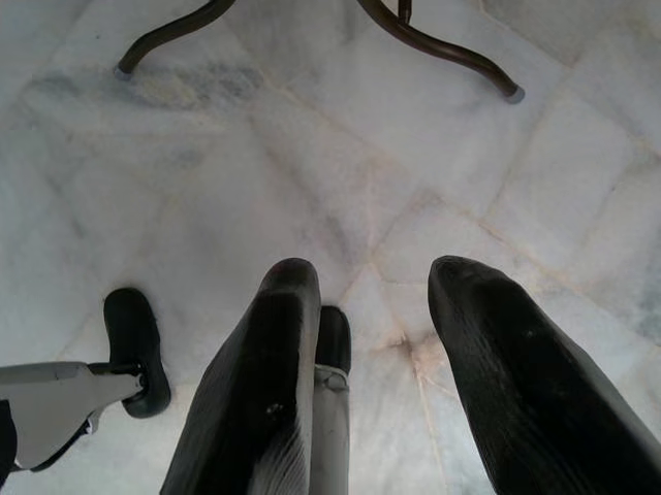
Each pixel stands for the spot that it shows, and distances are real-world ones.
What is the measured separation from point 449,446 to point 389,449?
0.296 ft

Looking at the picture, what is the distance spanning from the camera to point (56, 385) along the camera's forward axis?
40.2cm

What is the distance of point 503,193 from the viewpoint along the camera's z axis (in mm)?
654

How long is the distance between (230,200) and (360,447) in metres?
0.430

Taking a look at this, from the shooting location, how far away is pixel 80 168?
26.48 inches

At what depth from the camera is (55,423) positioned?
394mm

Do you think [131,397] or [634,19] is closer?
[131,397]

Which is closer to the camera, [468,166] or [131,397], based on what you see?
[131,397]

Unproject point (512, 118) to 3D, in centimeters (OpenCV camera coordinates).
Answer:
(28.7, -19.6, 66.3)

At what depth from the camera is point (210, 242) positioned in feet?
2.161

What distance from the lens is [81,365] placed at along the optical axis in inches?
17.87

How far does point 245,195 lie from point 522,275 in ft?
1.476

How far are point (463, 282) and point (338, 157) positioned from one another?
1.965 feet

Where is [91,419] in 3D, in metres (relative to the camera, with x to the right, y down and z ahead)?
(-0.266, 0.197, 0.458)

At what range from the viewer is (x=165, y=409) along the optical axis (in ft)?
2.107

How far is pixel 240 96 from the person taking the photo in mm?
674

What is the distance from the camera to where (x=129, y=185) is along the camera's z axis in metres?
0.668

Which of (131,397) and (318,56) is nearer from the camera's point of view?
(131,397)

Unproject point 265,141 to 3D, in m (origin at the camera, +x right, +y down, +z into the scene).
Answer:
(-0.106, -0.160, 0.669)

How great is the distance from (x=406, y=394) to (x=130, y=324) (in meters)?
0.427

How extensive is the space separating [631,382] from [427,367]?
311 millimetres
